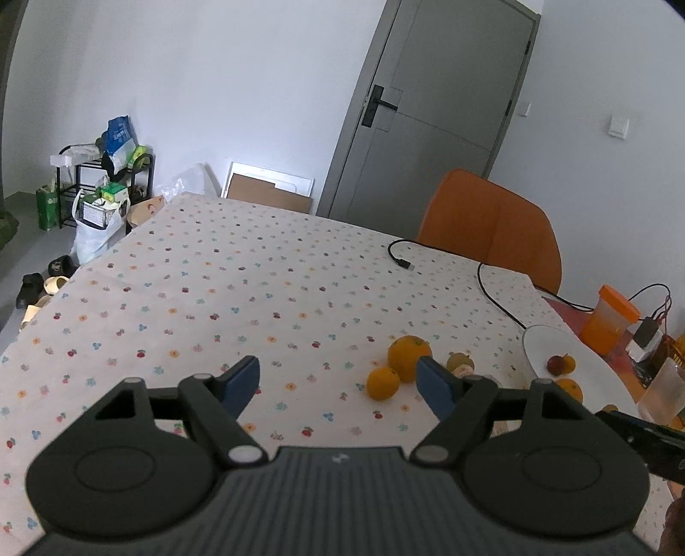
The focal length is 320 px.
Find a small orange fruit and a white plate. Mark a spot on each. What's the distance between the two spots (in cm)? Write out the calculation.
Small orange fruit: pixel (384, 381), depth ≈ 23.1 cm
White plate: pixel (600, 385), depth ≈ 30.9 cm
Gap across the image ≈ 32.4 cm
Depth gap = 30.9 − 23.1 = 7.8 cm
Total distance = √(gap across the image² + depth gap²) = √(32.4² + 7.8²) = 33.3 cm
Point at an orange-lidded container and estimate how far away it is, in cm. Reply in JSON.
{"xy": [615, 313], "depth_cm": 41.2}
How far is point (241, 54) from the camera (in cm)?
125.5
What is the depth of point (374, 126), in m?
1.516
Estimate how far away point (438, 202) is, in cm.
70.1
